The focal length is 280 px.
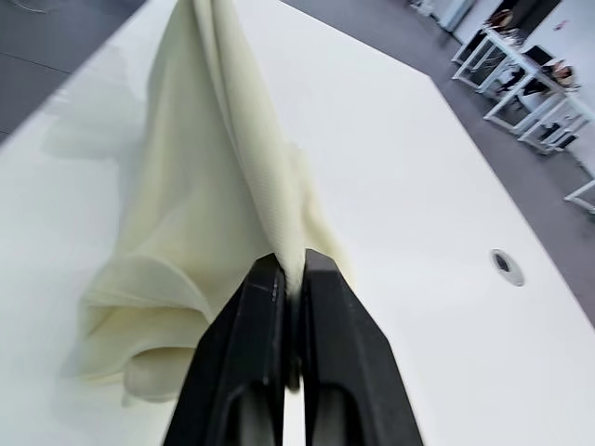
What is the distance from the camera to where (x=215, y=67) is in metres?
0.113

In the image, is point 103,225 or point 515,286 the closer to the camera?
point 103,225

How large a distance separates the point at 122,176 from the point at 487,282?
0.417m

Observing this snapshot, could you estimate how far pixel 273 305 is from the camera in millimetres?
66

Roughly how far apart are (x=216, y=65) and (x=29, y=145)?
0.671 ft

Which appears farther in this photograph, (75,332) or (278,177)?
(75,332)

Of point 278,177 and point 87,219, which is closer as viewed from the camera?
point 278,177

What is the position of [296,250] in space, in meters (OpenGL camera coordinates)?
(0.000, -0.003, -0.080)

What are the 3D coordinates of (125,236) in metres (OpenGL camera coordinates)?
(-0.111, 0.002, -0.184)

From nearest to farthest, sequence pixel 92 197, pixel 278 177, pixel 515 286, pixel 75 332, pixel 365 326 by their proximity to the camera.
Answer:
pixel 365 326 → pixel 278 177 → pixel 75 332 → pixel 92 197 → pixel 515 286

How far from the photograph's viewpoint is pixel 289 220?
0.085 m

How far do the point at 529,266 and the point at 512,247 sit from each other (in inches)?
1.32

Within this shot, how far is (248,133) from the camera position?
0.096m

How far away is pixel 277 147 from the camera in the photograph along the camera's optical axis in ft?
0.313

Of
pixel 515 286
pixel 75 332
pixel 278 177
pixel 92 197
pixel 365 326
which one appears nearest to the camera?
pixel 365 326

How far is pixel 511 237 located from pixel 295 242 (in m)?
0.493

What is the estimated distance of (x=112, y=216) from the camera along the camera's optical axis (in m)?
0.208

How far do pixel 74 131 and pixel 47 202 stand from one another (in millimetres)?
80

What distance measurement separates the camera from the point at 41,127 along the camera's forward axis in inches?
9.09

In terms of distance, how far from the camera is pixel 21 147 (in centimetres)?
21.5

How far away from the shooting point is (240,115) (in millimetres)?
99

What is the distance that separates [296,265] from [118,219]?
0.607 ft

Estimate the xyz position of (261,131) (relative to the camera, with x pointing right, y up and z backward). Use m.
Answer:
(-0.012, 0.036, -0.095)
